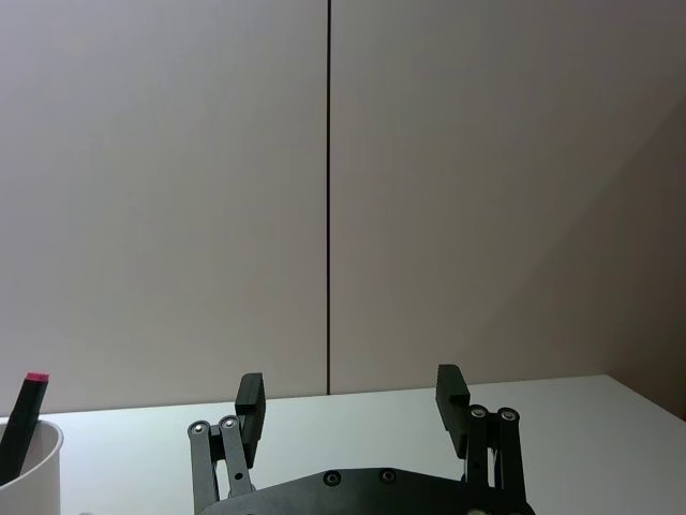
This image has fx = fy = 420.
Operator: What's the depth of the spot at (277,302) in this frame?
Robot: 54.0 cm.
Operator: What distance is the spot at (32,481) from the camera at?
Robot: 26.0 cm.
Operator: In terms of depth, which comes first from the camera: the spot at (296,32) or the spot at (600,221)?
Robot: The spot at (296,32).
